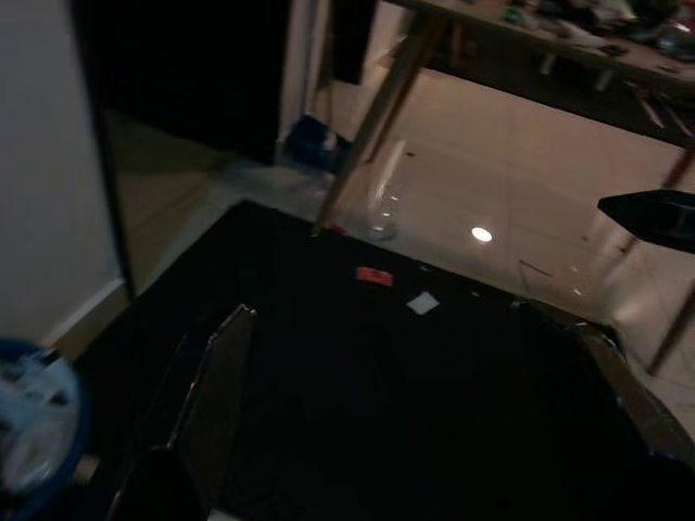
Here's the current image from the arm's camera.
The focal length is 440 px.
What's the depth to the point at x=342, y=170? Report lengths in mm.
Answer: Approximately 1169 mm.
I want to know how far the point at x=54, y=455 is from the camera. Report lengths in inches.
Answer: 22.8 in, roughly.
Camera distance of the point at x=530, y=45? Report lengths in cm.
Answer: Estimated at 91.6 cm.
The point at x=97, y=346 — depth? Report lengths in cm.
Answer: Estimated at 92.1 cm.
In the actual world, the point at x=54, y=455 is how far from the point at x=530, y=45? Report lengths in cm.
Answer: The distance is about 108.6 cm.
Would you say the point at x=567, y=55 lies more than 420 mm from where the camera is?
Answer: yes
